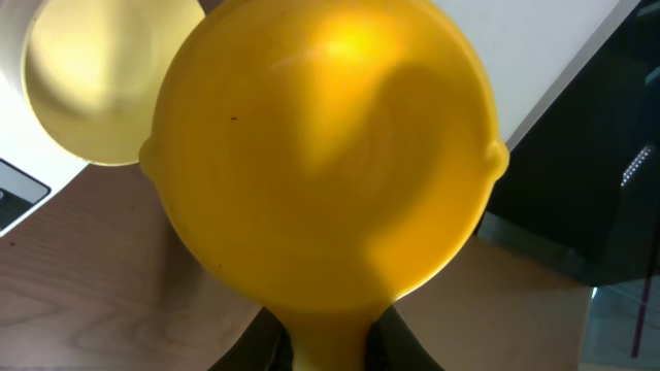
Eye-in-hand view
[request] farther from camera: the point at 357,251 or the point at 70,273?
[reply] The point at 70,273.
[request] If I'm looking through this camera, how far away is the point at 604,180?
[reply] 104.5 cm.
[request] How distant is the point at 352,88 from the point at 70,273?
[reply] 37.2 cm.
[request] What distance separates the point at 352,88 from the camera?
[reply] 8.5 cm.
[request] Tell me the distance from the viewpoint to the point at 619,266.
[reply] 109.3 cm.
